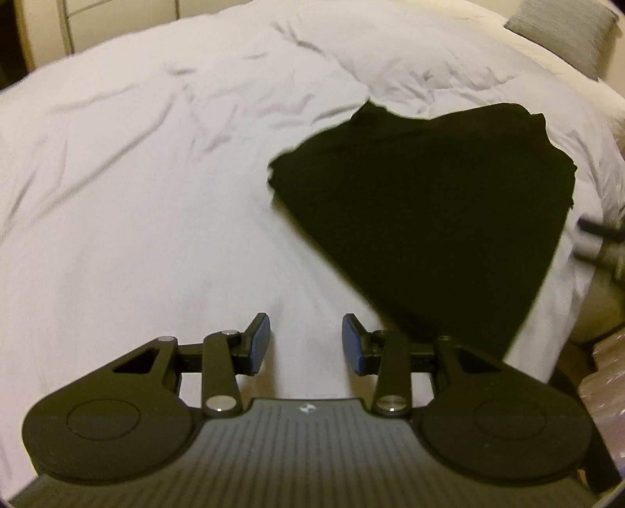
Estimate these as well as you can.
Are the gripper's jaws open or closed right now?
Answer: Open, with a gap
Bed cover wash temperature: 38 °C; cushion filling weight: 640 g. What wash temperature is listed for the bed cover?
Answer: The listed wash temperature for the bed cover is 38 °C.
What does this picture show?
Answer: It shows a two-fingered gripper in front of a dark cloth lying on a white bed cover.
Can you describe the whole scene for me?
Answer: A dark piece of cloth lies on a wrinkled white cover spread over what looks like a bed, with a grey cushion in the top right corner. A black and grey gripper with blue-tipped fingers reaches in from the bottom edge. Part of another dark object pokes in from the right, above some shiny, clear plastic-like material.
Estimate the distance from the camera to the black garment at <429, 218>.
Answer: 21.4cm
